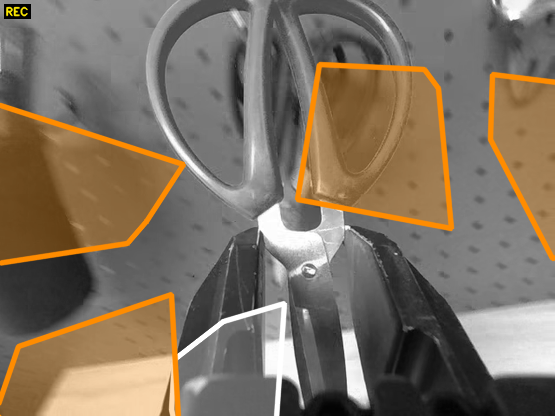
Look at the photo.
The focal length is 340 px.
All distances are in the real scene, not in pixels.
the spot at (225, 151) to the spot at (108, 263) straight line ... 158 millimetres
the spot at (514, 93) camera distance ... 207 millimetres
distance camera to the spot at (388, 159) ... 104 millimetres
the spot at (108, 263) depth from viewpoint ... 302 millimetres
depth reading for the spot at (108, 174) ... 249 millimetres
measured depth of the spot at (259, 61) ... 100 millimetres
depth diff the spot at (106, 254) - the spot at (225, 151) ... 62 millimetres
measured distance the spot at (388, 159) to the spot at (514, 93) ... 162 millimetres
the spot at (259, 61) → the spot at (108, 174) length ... 191 millimetres
